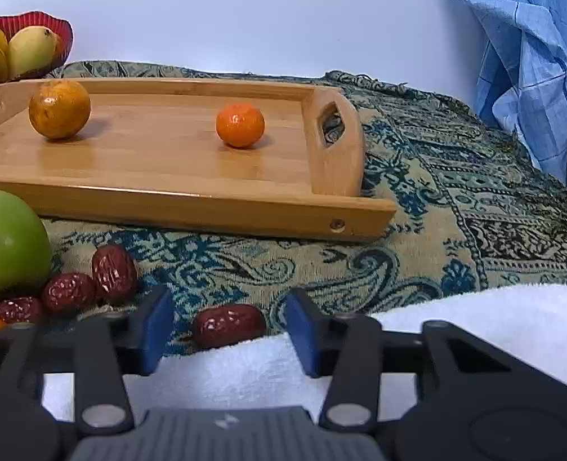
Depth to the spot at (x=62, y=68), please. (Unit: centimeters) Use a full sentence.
The spot at (x=62, y=68) sits 50 centimeters from the camera.

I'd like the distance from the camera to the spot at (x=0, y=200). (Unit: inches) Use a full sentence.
The depth of the spot at (x=0, y=200) is 6 inches.

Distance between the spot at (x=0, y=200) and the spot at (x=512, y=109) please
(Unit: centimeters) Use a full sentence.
The spot at (x=0, y=200) and the spot at (x=512, y=109) sit about 70 centimeters from each other.

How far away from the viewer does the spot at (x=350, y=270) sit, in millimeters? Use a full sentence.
Relative to the camera, the spot at (x=350, y=270) sits at a depth of 222 millimeters.

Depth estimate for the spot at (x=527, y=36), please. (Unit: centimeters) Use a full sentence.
The range from the camera to the spot at (x=527, y=36) is 50 centimeters.

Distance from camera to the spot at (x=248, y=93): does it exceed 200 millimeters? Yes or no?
yes

